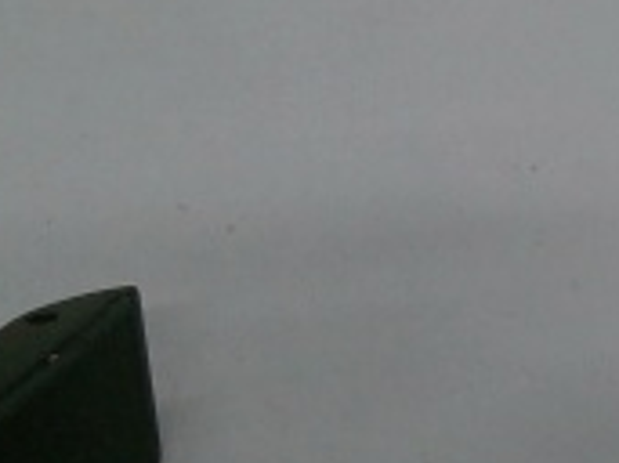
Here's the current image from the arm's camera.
What's the distance from my viewpoint to point (588, 95)? Tell me briefly.
It's roughly 14.7 centimeters from the lens.

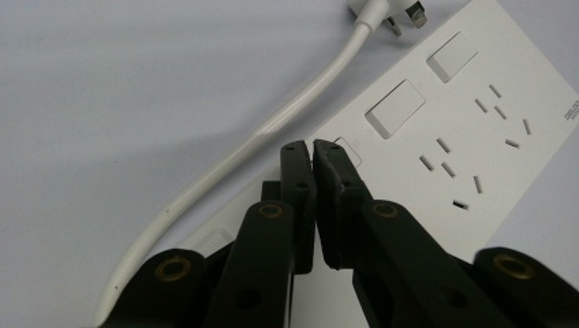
What's the distance from my viewpoint to point (288, 126)? Tell me briefly.
It's roughly 14.3 centimeters from the lens.

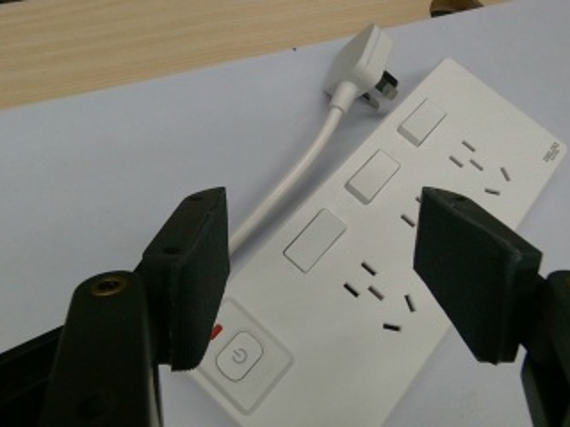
What's the distance from my viewpoint to point (358, 390)? Tell me briefly.
It's roughly 15.4 centimeters from the lens.

